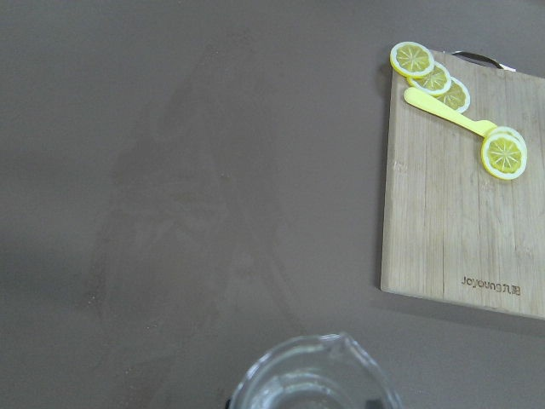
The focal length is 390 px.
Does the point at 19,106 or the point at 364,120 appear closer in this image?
the point at 19,106

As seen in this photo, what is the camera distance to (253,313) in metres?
0.392

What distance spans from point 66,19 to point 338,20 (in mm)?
343

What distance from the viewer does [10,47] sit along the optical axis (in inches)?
17.38

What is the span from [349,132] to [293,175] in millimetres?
95

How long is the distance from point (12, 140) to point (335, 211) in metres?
0.352

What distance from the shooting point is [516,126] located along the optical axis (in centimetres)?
50.6

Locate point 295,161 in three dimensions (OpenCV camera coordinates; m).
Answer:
(0.026, -0.048, 0.456)

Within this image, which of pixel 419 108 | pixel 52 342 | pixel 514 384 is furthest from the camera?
pixel 419 108

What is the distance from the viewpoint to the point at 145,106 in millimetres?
446

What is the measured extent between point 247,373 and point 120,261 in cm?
16.4

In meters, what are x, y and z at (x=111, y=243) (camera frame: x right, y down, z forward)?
(-0.161, 0.040, 0.392)

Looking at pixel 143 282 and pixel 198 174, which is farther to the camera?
pixel 198 174

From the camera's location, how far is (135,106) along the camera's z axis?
1.458ft

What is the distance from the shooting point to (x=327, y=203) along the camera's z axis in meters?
0.446

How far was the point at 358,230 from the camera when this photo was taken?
44.1 cm

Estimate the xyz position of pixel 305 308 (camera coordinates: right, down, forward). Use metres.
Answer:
(0.033, 0.108, 0.403)

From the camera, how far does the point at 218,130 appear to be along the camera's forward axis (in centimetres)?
45.2

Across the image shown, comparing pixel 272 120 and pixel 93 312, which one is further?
pixel 272 120

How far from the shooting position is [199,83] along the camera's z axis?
1.533 feet

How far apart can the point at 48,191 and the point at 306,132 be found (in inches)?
11.27

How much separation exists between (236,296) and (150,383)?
10.9 centimetres

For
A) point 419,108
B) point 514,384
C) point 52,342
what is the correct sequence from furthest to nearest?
point 419,108, point 514,384, point 52,342
